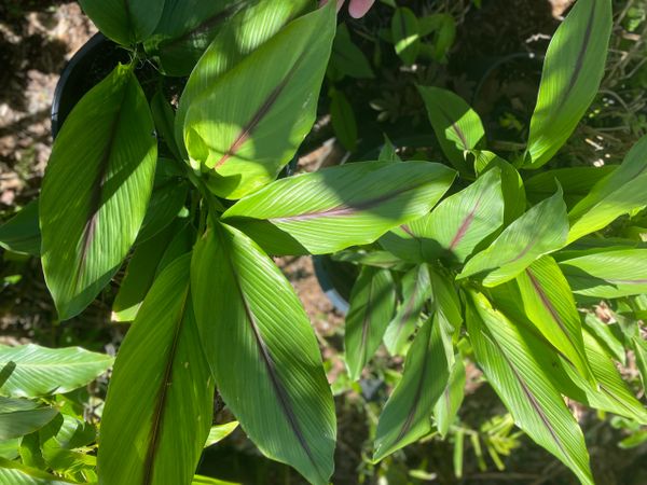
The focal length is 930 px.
From this photo, how wide is the green leaf near (95, 189)?
A) 0.056m
B) 0.112m
C) 0.028m
=> B
Longest side of the green leaf near (95, 189) — how long?
A) 0.520m
B) 0.964m
C) 1.790m
D) 0.280m
=> D
Estimate depth: the green leaf near (95, 189).
A) 1.002m
B) 0.500m
=> A
